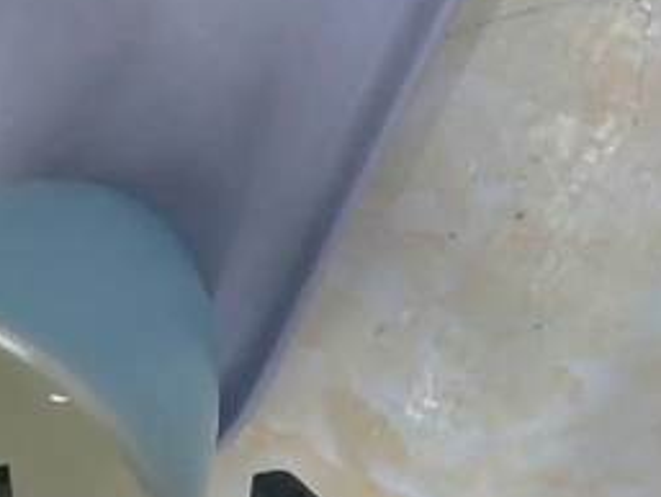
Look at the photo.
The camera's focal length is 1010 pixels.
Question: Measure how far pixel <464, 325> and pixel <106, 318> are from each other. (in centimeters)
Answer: 10.9 cm

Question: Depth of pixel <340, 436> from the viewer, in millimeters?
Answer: 249 mm

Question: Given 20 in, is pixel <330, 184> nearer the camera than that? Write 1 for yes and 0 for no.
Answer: 1

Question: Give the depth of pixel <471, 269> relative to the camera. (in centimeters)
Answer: 23.4 cm

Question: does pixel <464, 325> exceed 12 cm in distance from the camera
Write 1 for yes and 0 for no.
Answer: 1

